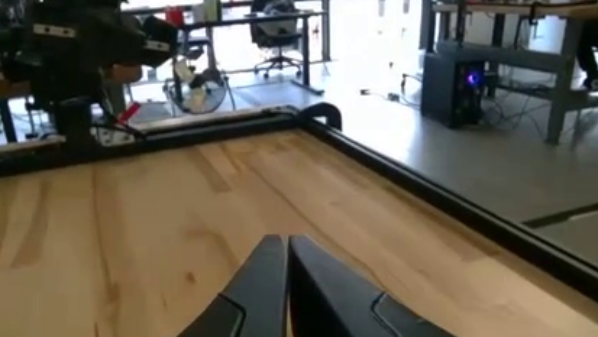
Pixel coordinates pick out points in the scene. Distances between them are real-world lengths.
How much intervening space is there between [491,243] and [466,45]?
3373mm

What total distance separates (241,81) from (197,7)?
0.925 meters

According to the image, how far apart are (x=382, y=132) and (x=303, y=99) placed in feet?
3.405

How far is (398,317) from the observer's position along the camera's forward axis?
7.0cm

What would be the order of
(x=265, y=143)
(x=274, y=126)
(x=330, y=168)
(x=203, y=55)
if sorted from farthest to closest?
(x=203, y=55) > (x=274, y=126) > (x=265, y=143) > (x=330, y=168)

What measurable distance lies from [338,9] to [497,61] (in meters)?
2.146

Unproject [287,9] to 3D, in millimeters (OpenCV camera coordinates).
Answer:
(-127, -1596, 4794)

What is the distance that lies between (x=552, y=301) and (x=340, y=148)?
0.376m

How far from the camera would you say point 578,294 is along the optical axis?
0.384m

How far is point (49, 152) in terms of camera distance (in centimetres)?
67.1

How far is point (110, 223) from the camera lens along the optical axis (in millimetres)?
505

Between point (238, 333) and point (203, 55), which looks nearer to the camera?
point (238, 333)

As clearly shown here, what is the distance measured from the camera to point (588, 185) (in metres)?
2.544

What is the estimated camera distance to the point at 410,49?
4959mm

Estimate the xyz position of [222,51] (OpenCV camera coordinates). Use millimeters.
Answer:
(-773, -1170, 4699)

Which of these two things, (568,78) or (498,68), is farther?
(498,68)

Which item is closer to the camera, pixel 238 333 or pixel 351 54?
pixel 238 333

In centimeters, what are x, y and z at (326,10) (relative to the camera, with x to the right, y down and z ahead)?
(27.2, -163.9, 500.8)

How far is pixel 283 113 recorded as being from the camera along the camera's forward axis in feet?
2.735

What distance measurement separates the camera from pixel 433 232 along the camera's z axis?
0.479 meters

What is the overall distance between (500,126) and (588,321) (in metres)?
3.397

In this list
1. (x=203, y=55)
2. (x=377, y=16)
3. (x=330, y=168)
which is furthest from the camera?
(x=377, y=16)

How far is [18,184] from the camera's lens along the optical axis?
61.4 centimetres
